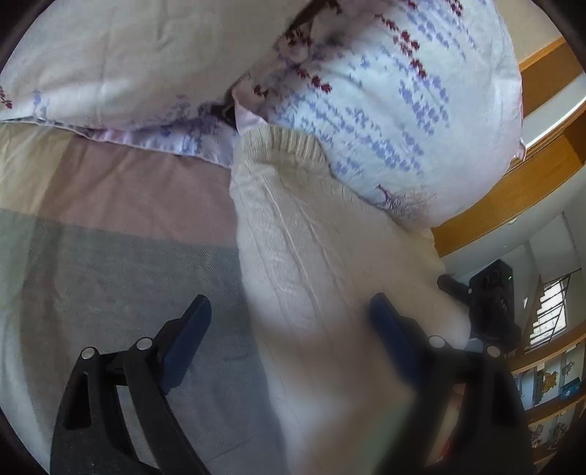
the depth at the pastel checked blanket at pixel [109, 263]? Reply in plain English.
Somewhere near 0.090 meters.
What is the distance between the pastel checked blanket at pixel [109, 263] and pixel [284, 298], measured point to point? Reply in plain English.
I get 0.099 meters.
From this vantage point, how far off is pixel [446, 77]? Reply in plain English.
About 0.123 meters.
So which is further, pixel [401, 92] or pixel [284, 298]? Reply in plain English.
Pixel [401, 92] lies farther out.
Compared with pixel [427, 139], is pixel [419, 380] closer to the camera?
yes
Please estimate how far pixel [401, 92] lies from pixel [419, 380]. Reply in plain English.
Around 0.199 meters.
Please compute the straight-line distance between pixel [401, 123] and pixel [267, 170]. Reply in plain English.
Somewhere around 0.132 meters.
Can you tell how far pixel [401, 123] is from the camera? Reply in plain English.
It's 0.167 meters away.
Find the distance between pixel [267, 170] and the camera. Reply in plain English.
0.146 meters or so.
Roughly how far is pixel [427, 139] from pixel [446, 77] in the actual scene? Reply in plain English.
Roughly 0.069 meters.
